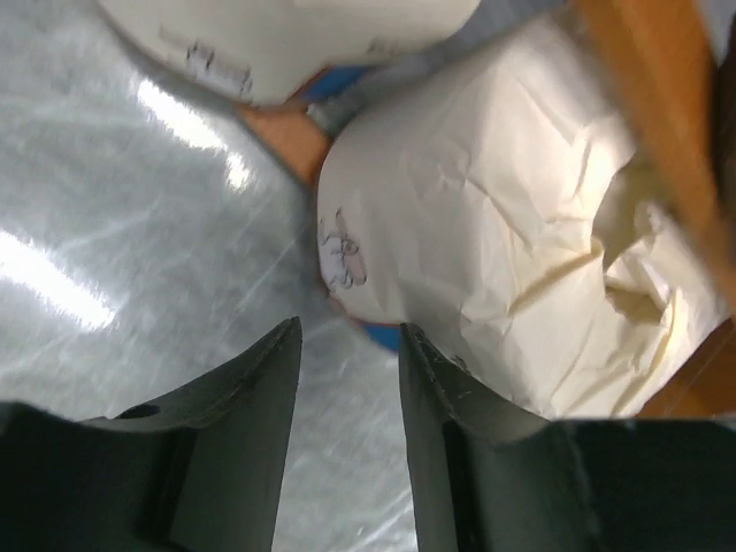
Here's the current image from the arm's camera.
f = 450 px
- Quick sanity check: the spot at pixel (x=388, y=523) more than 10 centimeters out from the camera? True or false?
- true
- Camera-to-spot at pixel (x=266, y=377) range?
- 10.1 centimeters
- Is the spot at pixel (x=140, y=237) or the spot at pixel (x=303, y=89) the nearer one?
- the spot at pixel (x=303, y=89)
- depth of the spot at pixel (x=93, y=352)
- 20.7 centimeters
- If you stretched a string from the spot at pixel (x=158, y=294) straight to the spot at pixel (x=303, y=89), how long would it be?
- 12.4 centimeters
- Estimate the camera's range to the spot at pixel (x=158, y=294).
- 21.2 centimeters
